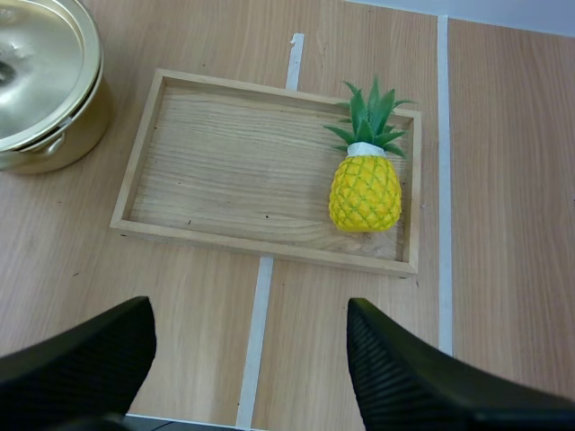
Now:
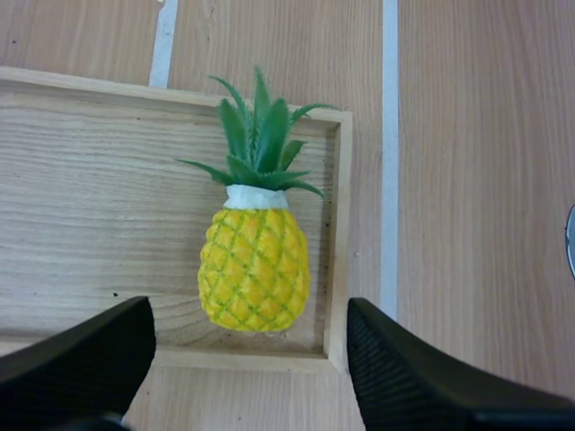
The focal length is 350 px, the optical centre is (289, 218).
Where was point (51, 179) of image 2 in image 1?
[228, 144]
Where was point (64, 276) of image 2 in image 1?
[234, 203]
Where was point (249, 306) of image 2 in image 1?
[369, 207]
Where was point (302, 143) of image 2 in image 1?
[391, 127]
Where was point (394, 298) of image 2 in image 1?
[450, 238]
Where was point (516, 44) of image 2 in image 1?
[531, 76]
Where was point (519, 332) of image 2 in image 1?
[542, 270]
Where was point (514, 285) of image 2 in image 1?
[537, 236]
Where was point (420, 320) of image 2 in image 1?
[468, 254]
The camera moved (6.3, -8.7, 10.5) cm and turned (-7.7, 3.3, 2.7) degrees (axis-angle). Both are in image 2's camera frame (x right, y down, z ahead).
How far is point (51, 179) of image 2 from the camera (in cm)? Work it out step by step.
Same point in image 1: (228, 144)
Lens distortion: small
Corrected for the turn = (228, 144) rotated by (7.7, -3.3, -2.7) degrees = (199, 96)
Disparity in x = 199 - 51 = 148 px
Pixels from centre = 199 - 289 = -90 px
Depth = (focal length * move right - pixels from centre * move ahead) / disparity = (350 * 6.3 - (-90) * 10.5) / 148 = (2205 - (-945)) / 148 = 3150 / 148 = 21.3 cm
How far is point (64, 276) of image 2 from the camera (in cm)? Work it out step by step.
Same point in image 1: (234, 203)
Lens distortion: small
Corrected for the turn = (234, 203) rotated by (7.7, -3.3, -2.7) degrees = (210, 158)
Disparity in x = 210 - 64 = 146 px
Pixels from centre = 210 - 289 = -79 px
Depth = (focal length * move right - pixels from centre * move ahead) / disparity = (350 * 6.3 - (-79) * 10.5) / 146 = (2205 - (-829.5)) / 146 = 3034.5 / 146 = 20.8 cm
